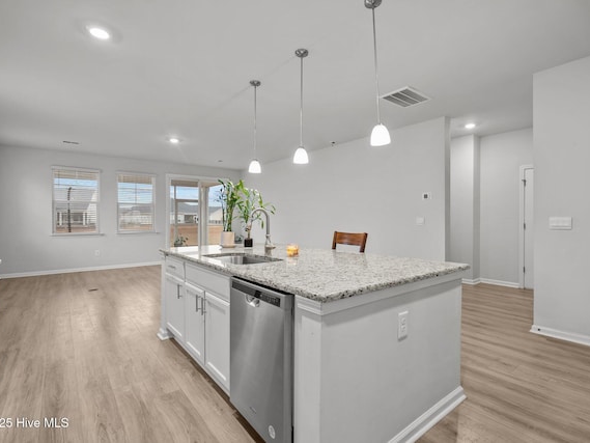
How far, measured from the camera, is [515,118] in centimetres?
428

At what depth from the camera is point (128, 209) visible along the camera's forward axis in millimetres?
7308

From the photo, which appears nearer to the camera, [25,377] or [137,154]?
[25,377]

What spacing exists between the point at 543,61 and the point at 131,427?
4249 mm

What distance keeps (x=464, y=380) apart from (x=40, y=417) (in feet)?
8.80

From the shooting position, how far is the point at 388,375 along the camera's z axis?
1.44 m

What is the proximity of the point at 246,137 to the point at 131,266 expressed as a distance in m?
4.31

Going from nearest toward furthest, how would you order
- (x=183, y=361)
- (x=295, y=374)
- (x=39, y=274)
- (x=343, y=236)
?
1. (x=295, y=374)
2. (x=183, y=361)
3. (x=343, y=236)
4. (x=39, y=274)

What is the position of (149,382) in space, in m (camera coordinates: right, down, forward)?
(-1.02, 1.14, 2.21)

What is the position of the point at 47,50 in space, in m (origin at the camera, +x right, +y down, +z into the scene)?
(-2.05, -1.42, 2.63)

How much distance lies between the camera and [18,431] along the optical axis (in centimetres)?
173

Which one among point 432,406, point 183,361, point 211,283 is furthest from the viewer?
point 183,361

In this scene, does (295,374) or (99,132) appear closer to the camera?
(295,374)

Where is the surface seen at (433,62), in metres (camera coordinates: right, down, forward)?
(1.27, -1.45, 2.77)

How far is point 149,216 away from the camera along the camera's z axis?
758cm

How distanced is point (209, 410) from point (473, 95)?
398 centimetres

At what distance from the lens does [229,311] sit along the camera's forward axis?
72.0 inches

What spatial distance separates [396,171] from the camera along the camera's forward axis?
15.7 ft

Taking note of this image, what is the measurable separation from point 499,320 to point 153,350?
356cm

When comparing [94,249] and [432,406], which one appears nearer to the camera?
[432,406]

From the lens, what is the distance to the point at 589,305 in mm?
2662

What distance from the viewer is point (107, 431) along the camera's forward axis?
172 centimetres

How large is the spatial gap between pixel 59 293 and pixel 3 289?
1095 millimetres
